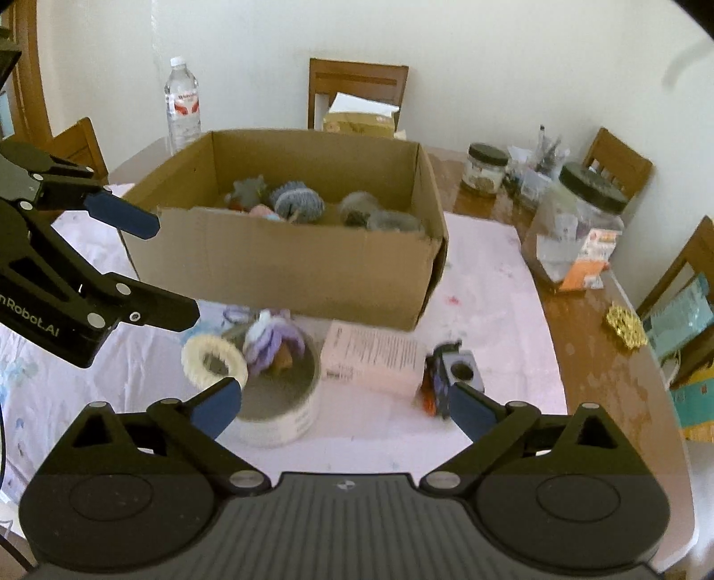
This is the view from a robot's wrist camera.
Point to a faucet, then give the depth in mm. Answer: not in frame
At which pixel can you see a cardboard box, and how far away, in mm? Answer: (286, 268), 258 millimetres
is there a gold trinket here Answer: yes
